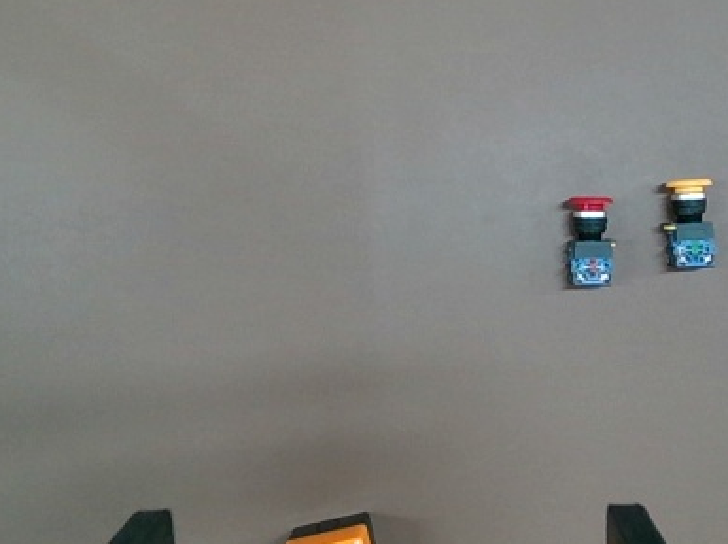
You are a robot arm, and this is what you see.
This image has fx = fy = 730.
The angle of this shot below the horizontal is 84°.
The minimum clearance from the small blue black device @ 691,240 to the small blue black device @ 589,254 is 51 mm.
